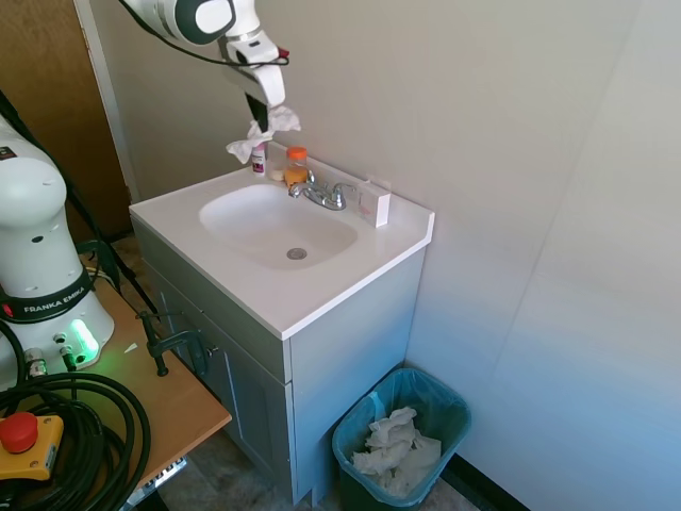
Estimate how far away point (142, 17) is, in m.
0.725
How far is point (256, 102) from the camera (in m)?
0.871
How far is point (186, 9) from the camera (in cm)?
64.9
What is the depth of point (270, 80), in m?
0.771
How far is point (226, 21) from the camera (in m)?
0.695
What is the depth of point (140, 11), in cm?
71.0
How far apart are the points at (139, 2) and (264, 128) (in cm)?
31.4
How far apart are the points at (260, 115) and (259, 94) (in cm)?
7.8
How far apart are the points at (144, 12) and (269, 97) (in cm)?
24.3
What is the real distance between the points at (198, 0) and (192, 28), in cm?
4.1
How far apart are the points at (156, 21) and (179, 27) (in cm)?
6.8
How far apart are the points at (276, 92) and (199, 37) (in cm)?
15.8
